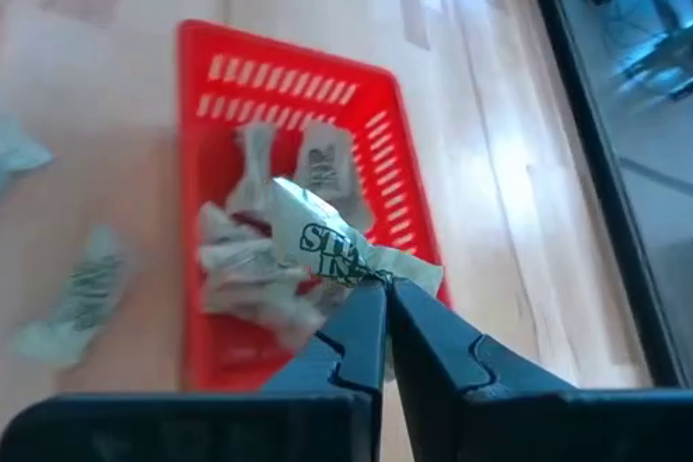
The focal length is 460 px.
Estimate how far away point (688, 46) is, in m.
2.714
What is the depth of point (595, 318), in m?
0.349
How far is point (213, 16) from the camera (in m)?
0.265
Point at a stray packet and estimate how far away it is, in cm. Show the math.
Pixel: (55, 338)
Endpoints: (63, 290), (106, 321)
Span in pixels = √((106 − 63)² + (321 − 290)²) = 53 px
Physical span ≈ 2.0 cm
Depth = focal length × physical span ÷ span in pixels = 460 × 2.0 ÷ 53 = 17.4 cm
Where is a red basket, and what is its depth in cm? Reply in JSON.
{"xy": [251, 79], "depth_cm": 21.7}
